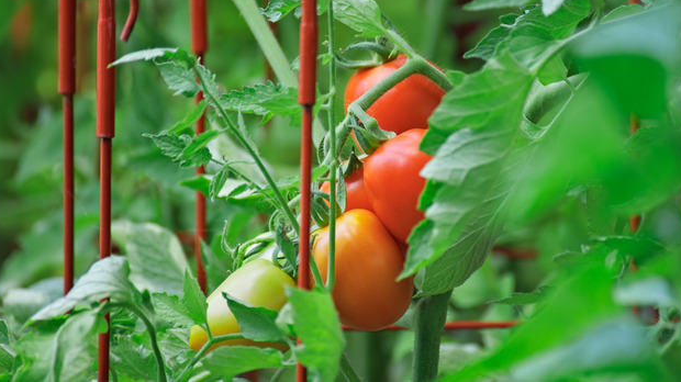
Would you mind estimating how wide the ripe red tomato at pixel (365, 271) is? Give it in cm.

5.2

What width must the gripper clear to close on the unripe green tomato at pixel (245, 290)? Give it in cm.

5.5

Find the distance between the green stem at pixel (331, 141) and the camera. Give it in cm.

76.6

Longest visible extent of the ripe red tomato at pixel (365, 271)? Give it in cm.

7.6

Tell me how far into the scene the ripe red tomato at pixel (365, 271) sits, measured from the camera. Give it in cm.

79.0

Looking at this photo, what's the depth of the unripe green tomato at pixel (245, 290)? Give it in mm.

788

